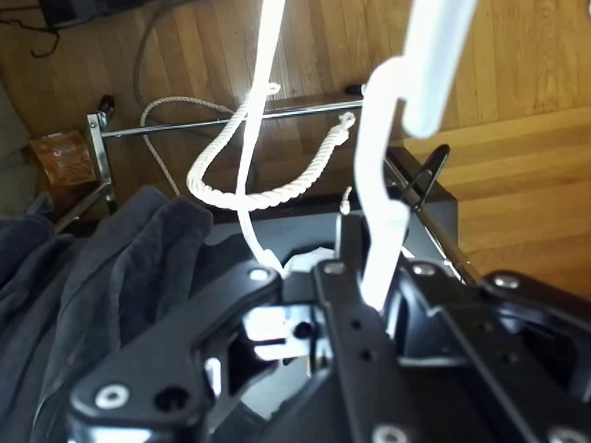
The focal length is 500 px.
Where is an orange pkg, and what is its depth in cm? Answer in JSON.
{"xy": [60, 149], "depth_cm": 136.6}
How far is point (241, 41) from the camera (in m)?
1.292
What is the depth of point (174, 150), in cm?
138.4
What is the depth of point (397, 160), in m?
1.186
